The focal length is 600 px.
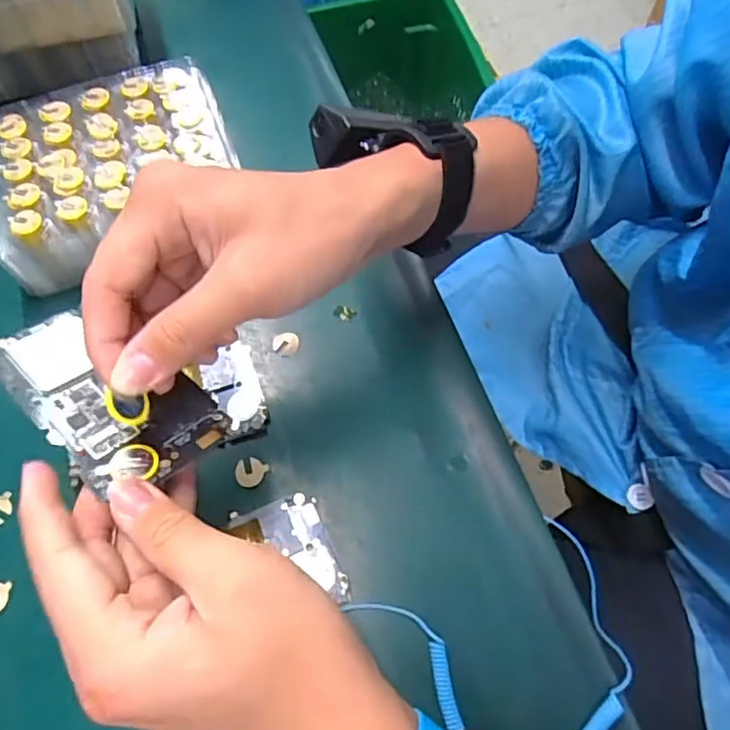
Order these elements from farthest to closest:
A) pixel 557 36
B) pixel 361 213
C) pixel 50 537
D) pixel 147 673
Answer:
pixel 557 36 → pixel 361 213 → pixel 50 537 → pixel 147 673

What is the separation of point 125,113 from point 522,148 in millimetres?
295

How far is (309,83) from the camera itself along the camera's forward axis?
51.3 cm

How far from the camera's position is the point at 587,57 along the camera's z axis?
1.109 ft

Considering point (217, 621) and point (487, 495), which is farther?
point (487, 495)

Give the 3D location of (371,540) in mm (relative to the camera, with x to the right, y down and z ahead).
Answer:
(4, 102, 362)

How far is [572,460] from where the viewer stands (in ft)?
1.769

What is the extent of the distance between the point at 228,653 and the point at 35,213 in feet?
1.052

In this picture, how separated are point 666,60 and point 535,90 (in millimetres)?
70

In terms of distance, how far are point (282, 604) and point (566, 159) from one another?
0.262 metres

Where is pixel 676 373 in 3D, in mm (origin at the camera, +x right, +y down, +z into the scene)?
(189, 4, 375)

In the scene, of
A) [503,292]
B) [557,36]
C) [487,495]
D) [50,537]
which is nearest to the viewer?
[50,537]

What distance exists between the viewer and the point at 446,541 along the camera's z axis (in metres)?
0.361

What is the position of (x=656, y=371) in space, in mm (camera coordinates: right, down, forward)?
(188, 3, 399)

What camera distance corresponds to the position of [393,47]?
843mm

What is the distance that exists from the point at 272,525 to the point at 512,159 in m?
0.247

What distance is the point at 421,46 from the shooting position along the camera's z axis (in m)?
0.847

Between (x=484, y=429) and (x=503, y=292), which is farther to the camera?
(x=503, y=292)

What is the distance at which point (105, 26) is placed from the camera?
1.403 ft

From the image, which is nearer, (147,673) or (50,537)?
(147,673)

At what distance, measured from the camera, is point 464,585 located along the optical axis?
352 millimetres

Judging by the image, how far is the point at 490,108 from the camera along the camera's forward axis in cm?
34.7

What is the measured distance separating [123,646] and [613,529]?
1.354 feet
